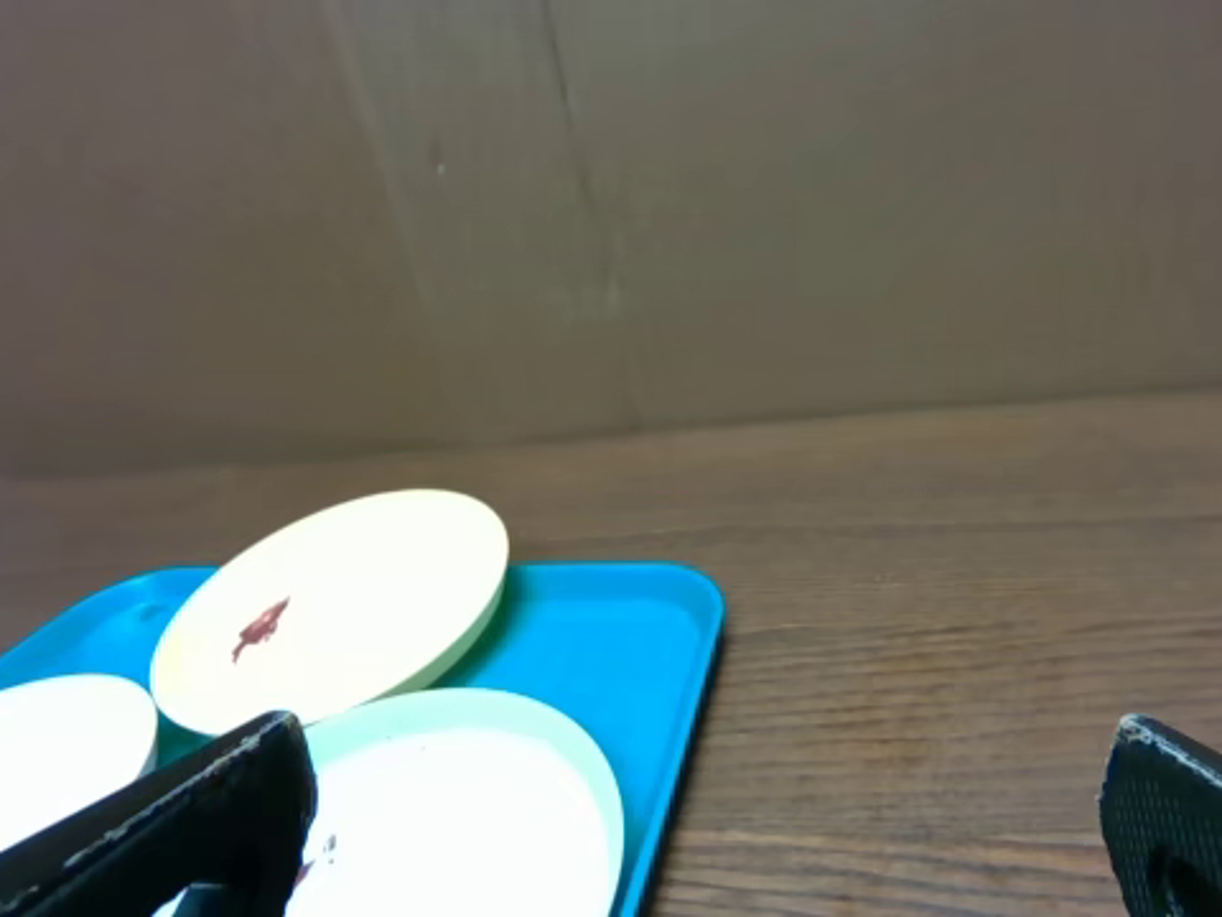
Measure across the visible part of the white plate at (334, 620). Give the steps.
Real size: about 18.1 cm
Edge pixels: (150, 669), (504, 556)
Size in the image = sqrt((504 - 150)^2 + (669 - 556)^2) = 372 px
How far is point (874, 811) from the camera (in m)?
0.305
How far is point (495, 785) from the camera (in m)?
0.331
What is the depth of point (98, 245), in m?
0.654
